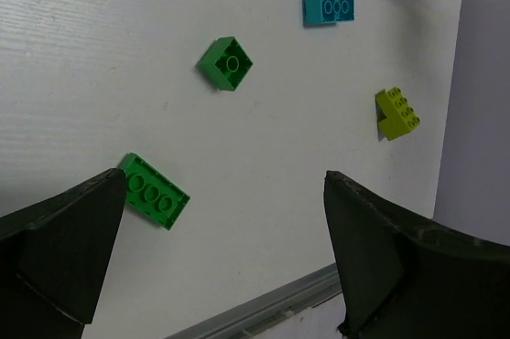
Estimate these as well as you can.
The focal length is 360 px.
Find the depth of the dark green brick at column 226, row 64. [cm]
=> Approximately 29.0 cm.
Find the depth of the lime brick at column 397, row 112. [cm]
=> Approximately 48.8 cm.
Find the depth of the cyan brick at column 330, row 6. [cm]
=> Approximately 37.5 cm.
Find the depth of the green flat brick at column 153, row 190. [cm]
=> Approximately 27.6 cm.
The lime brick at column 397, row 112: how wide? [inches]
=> Approximately 1.9 in.
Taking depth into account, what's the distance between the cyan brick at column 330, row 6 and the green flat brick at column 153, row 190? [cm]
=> Approximately 26.0 cm.
